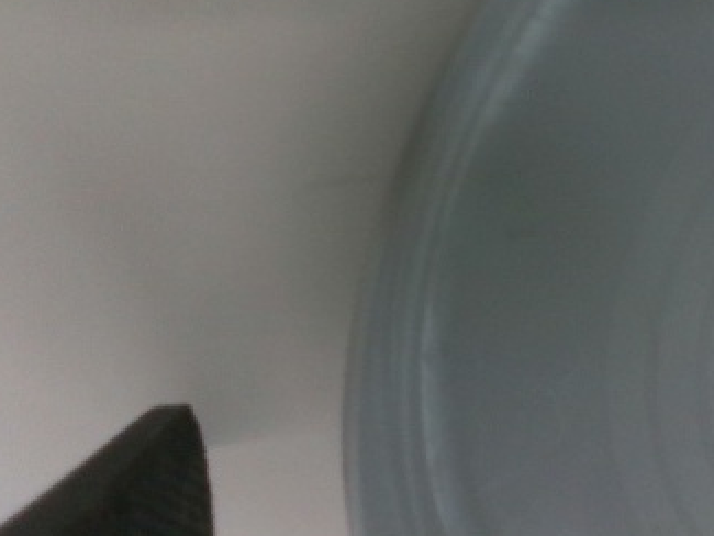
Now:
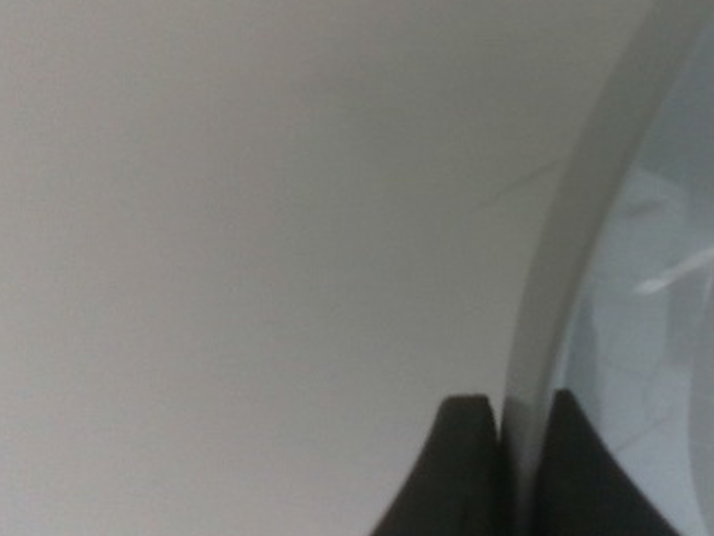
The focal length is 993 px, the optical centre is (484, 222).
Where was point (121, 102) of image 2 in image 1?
out of view
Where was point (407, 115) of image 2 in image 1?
out of view
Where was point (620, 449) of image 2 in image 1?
on the gripper
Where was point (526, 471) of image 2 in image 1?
on the gripper
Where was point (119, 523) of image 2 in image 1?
out of view
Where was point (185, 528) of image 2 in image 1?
out of view
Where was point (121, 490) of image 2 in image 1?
out of view
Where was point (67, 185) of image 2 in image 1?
out of view
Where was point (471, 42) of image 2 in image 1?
out of view
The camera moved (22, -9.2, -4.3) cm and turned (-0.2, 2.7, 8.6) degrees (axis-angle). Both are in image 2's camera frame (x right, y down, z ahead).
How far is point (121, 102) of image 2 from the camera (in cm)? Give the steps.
In image 1: out of view, so can't triangulate
Estimated depth ≈ 17.9 cm
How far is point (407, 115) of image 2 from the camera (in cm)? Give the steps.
In image 1: out of view, so can't triangulate
Estimated depth ≈ 19.2 cm
